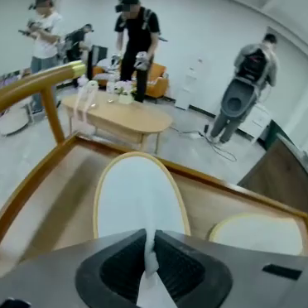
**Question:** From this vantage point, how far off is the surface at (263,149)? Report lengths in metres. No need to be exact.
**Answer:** Looks like 2.34 m.

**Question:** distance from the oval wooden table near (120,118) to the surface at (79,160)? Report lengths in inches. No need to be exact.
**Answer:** The distance is about 27 in.

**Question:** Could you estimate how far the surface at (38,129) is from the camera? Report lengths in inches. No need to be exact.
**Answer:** 48 in from the camera.

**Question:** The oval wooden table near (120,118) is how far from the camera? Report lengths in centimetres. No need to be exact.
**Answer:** The oval wooden table near (120,118) sits about 83 cm away.

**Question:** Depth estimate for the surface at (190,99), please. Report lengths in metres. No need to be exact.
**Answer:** The depth is 2.55 m.

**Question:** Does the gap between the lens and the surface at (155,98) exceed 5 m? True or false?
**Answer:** false

